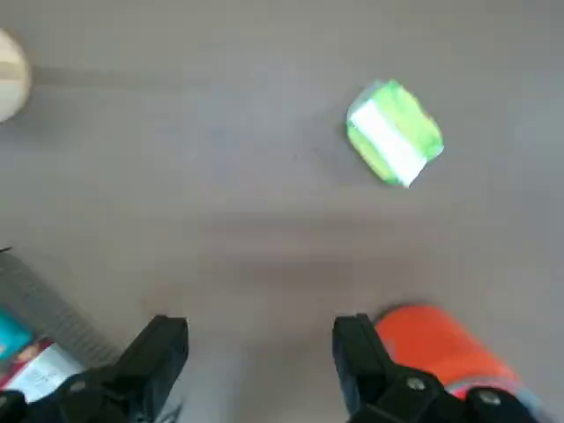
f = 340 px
Estimate the camera's range to the orange bin near [445, 346]. In centimetres, please. Roughly is fine. Answer in JSON. -> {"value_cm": 46}
camera to the green pack near [394, 132] longer than camera to the spot at pixel [525, 197]? Answer in JSON. -> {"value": false}
How far into the scene is the spot at pixel [197, 78], counting from the camera, in centimetres? Roughly is fine. Answer in JSON. -> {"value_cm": 53}
Range to the spot at pixel [488, 80], in centimetres? Roughly is fine. Answer in JSON. -> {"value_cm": 55}
Report the depth value at the spot at pixel [286, 195]. In centimetres, please. Roughly is fine. Answer in JSON. -> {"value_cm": 56}
